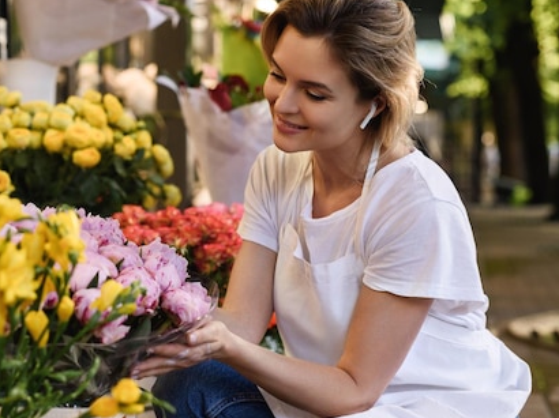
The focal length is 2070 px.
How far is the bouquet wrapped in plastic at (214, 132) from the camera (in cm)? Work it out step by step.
Edges: (164, 74), (219, 203)
Actual size ≈ 24.6 cm
Size in the image = √((219 − 164)² + (203 − 74)²) = 140 px
Distance from the camera = focal length × actual size / size in the image = 2070 × 24.6 / 140 = 363.7 cm
